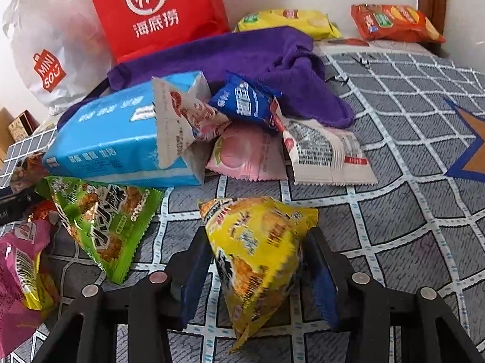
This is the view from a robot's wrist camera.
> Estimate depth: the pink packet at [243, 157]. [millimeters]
160 millimeters
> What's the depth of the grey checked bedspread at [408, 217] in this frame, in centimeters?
11.9 centimeters
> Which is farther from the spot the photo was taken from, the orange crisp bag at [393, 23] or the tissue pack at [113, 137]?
the orange crisp bag
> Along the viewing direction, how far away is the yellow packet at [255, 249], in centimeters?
7.8 centimeters
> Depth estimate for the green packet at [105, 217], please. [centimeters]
12.9 centimeters
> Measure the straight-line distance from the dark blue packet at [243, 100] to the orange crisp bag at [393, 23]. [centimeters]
39.4 centimeters
